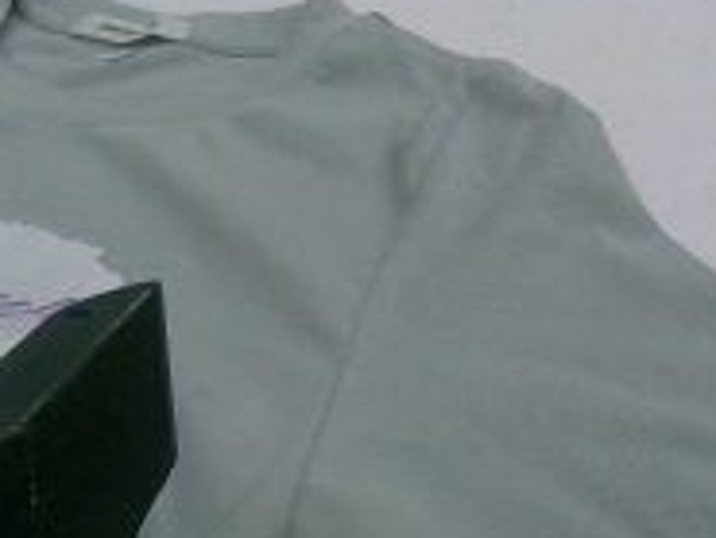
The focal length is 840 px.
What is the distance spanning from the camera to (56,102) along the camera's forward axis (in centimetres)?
32.5

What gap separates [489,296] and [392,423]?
4.7 centimetres

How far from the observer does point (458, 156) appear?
26.9 centimetres

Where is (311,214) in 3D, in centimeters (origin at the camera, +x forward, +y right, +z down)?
(25.8, -1.4, -1.6)

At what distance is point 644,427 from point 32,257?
0.18m

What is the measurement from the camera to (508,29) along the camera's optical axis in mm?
329

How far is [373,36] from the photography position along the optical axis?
313 mm

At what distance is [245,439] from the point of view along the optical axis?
19.9 cm

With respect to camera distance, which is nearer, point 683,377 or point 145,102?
point 683,377

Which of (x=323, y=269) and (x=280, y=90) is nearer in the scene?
(x=323, y=269)

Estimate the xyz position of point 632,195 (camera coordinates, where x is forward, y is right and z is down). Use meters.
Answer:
(0.245, 0.082, -0.022)

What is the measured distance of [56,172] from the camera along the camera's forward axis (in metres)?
0.29

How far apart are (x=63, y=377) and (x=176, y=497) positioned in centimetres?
11.9

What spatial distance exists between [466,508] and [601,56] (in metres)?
0.20

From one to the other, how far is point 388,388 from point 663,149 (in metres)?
0.12

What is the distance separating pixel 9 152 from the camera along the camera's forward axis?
11.92 inches

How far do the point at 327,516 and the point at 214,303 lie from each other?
7.6 cm

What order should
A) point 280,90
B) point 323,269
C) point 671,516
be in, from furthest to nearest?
1. point 280,90
2. point 323,269
3. point 671,516

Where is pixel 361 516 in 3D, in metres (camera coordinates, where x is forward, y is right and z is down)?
(0.180, 0.001, 0.053)

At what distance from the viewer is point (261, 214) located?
261 millimetres

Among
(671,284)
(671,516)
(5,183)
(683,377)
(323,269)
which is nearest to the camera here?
(671,516)

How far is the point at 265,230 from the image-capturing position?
10.02 inches

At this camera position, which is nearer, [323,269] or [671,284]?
[671,284]
